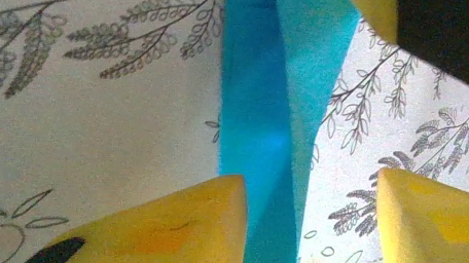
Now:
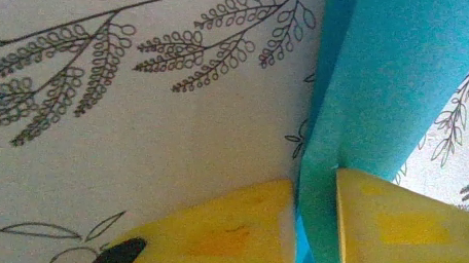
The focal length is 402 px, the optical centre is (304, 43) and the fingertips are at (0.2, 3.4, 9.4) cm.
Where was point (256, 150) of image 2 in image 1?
[179, 135]
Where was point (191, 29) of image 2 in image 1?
[118, 22]
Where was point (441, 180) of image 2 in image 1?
[352, 167]
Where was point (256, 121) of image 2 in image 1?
[178, 108]
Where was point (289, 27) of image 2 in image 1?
[207, 24]
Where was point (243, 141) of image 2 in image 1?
[166, 126]
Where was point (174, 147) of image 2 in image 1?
[100, 129]
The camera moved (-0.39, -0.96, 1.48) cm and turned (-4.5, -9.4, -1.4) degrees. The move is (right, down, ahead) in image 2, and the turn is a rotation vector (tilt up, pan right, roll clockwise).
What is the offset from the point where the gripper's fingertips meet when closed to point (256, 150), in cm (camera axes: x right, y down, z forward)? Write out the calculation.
Match in image 1: (179, 135)
Lens distortion: small
Without the rotation = (179, 135) rotated by (4.5, 9.4, 1.4) degrees = (248, 97)
Shift in y = 97 − 150 = -53 px
Pixels from centre = 97 − 43 = 54 px
Depth = (focal length × move down − pixels from centre × move ahead) ÷ shift = (402 × (-0.96) − 54 × 1.48) ÷ (-53) = (-385.92 − 79.92) ÷ (-53) = -465.84 ÷ (-53) = 8.8 cm
Right of the camera = (x − centre x) × depth ÷ focal length = (256 − 304) × 8.8 ÷ 402 = -1.1 cm
Down from the camera = (y − centre y) × depth ÷ focal length = (150 − 43) × 8.8 ÷ 402 = 2.3 cm
Offset = (right, down, depth) − fingertips = (-1.1, 2.3, 8.8) − (0.2, 3.4, 9.4) = (-1.3, -1.1, -0.6) cm
Between the fingers? maybe
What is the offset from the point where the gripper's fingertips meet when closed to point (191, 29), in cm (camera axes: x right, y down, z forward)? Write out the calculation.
Match in image 1: (118, 22)
Lens distortion: small
Without the rotation = (118, 22) rotated by (4.5, 9.4, 1.4) degrees = (193, -11)
Shift in y = -11 − 29 = -40 px
Pixels from centre = -11 − 43 = -54 px
Depth = (focal length × move down − pixels from centre × move ahead) ÷ shift = (402 × (-0.96) − (-54) × 1.48) ÷ (-40) = (-385.92 − (-79.92)) ÷ (-40) = -306 ÷ (-40) = 7.7 cm
Right of the camera = (x − centre x) × depth ÷ focal length = (191 − 304) × 7.7 ÷ 402 = -2.2 cm
Down from the camera = (y − centre y) × depth ÷ focal length = (29 − 43) × 7.7 ÷ 402 = -0.3 cm
Offset = (right, down, depth) − fingertips = (-2.2, -0.3, 7.7) − (0.2, 3.4, 9.4) = (-2.4, -3.7, -1.7) cm
Between the fingers? no
